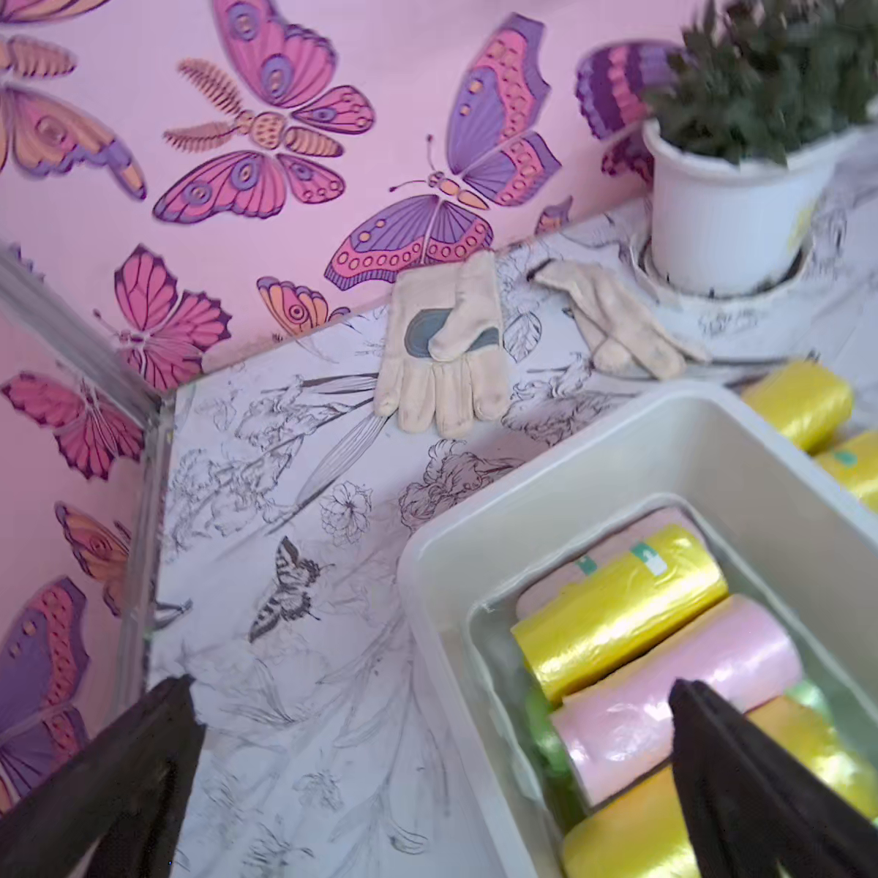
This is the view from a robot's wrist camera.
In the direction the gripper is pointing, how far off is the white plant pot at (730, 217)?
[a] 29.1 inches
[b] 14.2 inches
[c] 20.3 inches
[b]
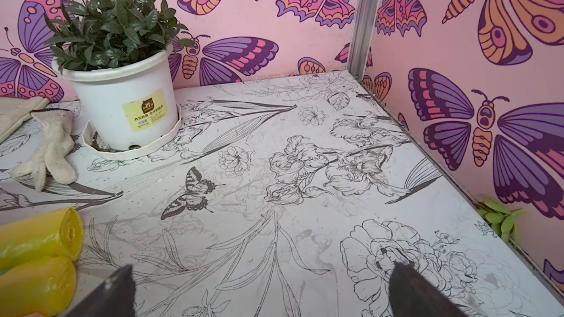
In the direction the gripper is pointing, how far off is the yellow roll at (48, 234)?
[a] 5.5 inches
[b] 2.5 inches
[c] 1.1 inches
[a]
